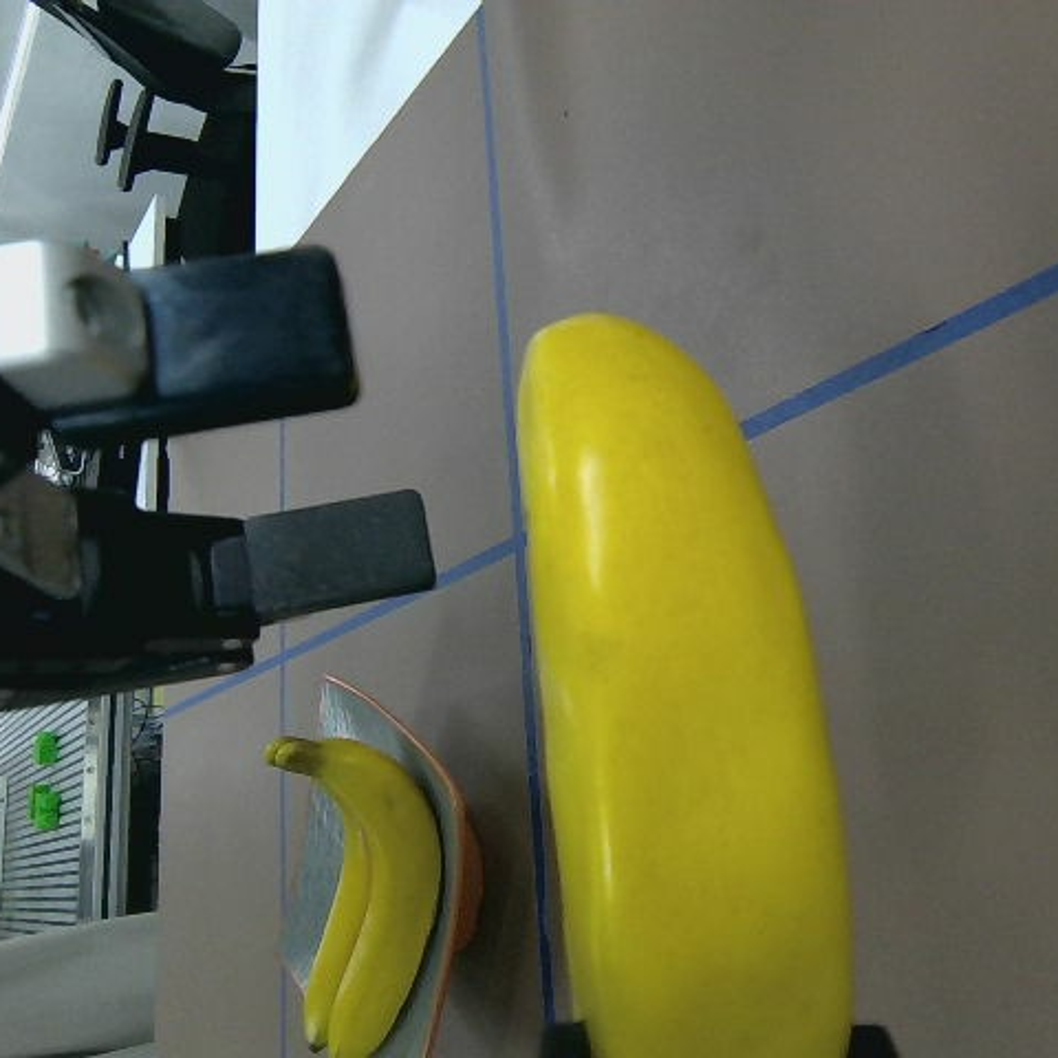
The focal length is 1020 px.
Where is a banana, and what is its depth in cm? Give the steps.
Pixel: (693, 781)
Opposite edges: (544, 705), (813, 675)
Span in pixels = √((813 − 544)² + (705 − 675)²) = 271 px
Actual span ≈ 3.4 cm
Distance = focal length × actual span ÷ span in pixels = 1020 × 3.4 ÷ 271 = 12.8 cm
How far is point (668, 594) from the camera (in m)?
0.123
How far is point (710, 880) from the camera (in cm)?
11.5
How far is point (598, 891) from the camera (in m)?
0.117
